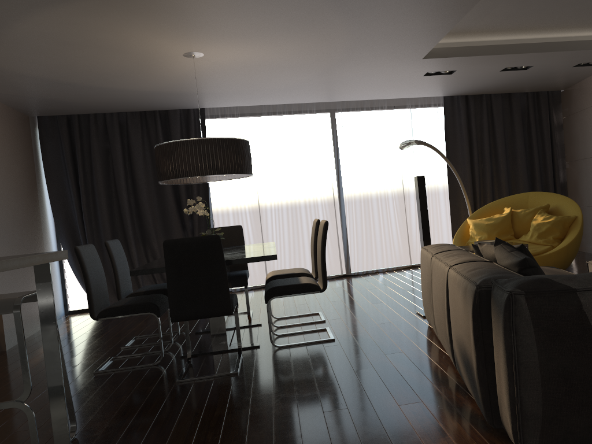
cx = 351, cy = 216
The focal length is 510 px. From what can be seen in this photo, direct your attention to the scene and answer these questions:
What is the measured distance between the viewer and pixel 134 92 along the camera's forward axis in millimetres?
5492

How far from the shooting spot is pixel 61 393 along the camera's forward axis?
7.44 ft

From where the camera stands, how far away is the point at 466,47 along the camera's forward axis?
5.35 meters

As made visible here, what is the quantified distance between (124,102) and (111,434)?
425cm

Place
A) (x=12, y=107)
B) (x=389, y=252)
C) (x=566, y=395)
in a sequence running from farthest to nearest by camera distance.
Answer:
(x=389, y=252) → (x=12, y=107) → (x=566, y=395)

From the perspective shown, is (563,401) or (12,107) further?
(12,107)

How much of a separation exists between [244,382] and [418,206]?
222 centimetres

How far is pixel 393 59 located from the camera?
17.1ft

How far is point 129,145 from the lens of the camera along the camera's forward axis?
21.7 ft

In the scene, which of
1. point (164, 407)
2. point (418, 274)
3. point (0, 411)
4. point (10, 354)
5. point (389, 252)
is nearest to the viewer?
point (164, 407)

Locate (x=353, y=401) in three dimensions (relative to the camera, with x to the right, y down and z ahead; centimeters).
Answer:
(1, 101, 279)

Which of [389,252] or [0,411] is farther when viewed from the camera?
[389,252]

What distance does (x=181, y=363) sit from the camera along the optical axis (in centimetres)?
385

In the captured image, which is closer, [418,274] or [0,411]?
[0,411]

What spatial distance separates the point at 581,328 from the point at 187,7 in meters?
3.08

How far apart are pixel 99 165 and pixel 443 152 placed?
489cm

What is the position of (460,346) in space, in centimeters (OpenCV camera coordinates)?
(56, 67, 262)

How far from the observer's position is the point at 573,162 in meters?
7.80

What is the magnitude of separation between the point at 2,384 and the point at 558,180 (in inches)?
292

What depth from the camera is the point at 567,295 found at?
198 cm

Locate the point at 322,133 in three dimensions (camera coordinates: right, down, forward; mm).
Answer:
(-433, -1225, 7446)

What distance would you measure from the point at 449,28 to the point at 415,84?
203 centimetres

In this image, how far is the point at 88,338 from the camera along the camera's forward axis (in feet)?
16.6
